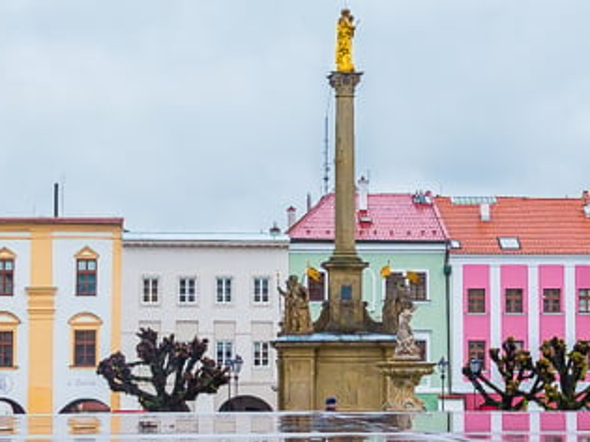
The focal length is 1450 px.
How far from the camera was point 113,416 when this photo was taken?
1634 centimetres

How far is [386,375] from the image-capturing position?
2456 cm

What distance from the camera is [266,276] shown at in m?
55.0

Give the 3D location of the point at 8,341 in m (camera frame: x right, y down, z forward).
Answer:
(-10.72, 4.53, 54.48)

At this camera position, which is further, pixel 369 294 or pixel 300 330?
pixel 369 294

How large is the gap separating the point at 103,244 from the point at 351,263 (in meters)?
30.1

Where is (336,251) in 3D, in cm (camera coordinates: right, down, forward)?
(75, 56, 2630)

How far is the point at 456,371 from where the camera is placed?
178 feet

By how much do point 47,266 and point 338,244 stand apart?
30288 mm

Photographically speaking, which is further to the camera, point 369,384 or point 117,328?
point 117,328

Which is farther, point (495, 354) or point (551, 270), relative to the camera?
point (551, 270)

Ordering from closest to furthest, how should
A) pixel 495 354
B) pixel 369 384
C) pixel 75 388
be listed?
pixel 369 384
pixel 495 354
pixel 75 388

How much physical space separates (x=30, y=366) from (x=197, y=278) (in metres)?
7.03

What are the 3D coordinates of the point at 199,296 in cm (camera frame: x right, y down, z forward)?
(-359, 286, 5470)

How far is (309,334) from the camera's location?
84.1 feet

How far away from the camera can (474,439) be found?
936 cm

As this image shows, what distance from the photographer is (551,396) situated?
3227 cm

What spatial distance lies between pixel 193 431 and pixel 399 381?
14.0m

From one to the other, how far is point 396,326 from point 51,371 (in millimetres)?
30738

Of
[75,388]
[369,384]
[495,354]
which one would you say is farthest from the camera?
[75,388]

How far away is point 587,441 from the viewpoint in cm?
941

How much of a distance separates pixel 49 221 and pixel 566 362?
27230 mm

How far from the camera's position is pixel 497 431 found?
10682mm
